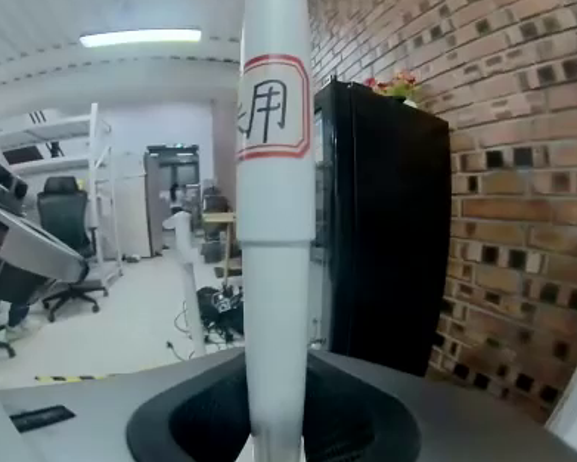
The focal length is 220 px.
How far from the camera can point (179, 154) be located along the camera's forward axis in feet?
13.09

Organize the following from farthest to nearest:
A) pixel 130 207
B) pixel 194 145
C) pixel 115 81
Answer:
pixel 194 145
pixel 130 207
pixel 115 81

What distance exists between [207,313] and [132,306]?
91.0cm

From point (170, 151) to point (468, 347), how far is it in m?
4.83

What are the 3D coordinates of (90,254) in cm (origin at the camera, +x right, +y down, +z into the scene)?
(-196.4, 24.8, 175.1)

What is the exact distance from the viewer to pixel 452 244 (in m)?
0.58

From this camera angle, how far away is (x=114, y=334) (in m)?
1.28

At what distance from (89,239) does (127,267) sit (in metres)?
1.31

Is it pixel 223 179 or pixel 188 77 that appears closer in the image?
pixel 188 77

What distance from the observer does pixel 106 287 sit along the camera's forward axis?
210.9 centimetres

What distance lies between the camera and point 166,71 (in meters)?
2.44

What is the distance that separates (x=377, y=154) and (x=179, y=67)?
345.1cm

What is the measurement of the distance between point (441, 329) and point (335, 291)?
49.1 centimetres

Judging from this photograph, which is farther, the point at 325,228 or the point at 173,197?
the point at 173,197

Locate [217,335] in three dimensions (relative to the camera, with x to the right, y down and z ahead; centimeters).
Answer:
(-46.2, 69.6, 135.0)

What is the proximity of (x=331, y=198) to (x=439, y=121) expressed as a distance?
16.36 inches

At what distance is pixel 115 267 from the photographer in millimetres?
2563

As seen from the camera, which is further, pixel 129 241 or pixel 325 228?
pixel 129 241

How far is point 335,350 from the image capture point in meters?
0.44

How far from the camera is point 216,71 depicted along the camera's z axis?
270.7 centimetres

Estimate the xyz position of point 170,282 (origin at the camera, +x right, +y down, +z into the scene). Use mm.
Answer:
(-1400, 623, 2414)

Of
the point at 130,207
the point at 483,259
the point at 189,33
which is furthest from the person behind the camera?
the point at 130,207

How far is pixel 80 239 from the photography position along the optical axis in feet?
5.61
